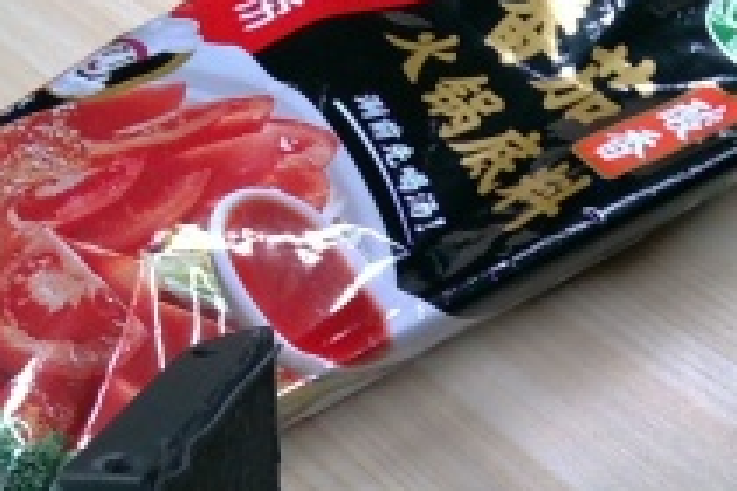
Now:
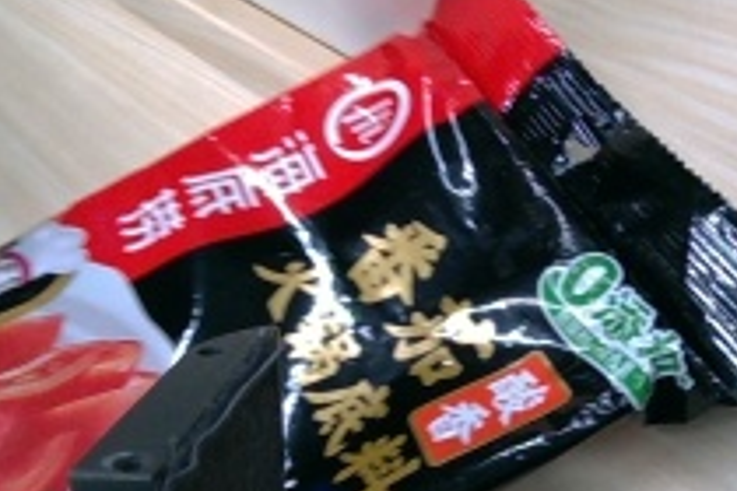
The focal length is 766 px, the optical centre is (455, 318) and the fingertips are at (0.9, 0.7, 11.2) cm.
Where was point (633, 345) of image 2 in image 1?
out of view
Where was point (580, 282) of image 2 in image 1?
out of view
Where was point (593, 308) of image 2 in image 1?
out of view
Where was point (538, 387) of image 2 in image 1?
[714, 109]
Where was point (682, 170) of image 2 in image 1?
out of view
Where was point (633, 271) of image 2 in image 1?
out of view
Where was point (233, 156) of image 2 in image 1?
out of view
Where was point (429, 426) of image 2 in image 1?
[597, 150]
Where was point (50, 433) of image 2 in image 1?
[184, 170]
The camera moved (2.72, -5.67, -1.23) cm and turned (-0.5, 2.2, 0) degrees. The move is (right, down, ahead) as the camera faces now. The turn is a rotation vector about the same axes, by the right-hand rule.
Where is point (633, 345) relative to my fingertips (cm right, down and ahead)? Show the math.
In image 1: out of view, so can't triangulate
Depth ≈ 15.8 cm
Right of the camera = (x - centre x) · depth / focal length = (633 - 455) · 15.8 / 766 = 3.7 cm
Down from the camera = (y - centre y) · depth / focal length = (345 - 318) · 15.8 / 766 = 0.6 cm
From the fingertips = (right, down, depth) - fingertips = (3.7, 0.6, 15.8) - (0.9, 0.7, 11.2) = (2.8, -0.1, 4.6) cm
If I closed now, would that point be between the fingertips? no
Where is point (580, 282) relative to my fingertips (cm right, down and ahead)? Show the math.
In image 1: out of view, so can't triangulate
Depth ≈ 17.0 cm
Right of the camera = (x - centre x) · depth / focal length = (580 - 455) · 17.0 / 766 = 2.8 cm
Down from the camera = (y - centre y) · depth / focal length = (282 - 318) · 17.0 / 766 = -0.8 cm
From the fingertips = (right, down, depth) - fingertips = (2.8, -0.8, 17.0) - (0.9, 0.7, 11.2) = (1.9, -1.5, 5.8) cm
If I closed now, would that point be between the fingertips? no
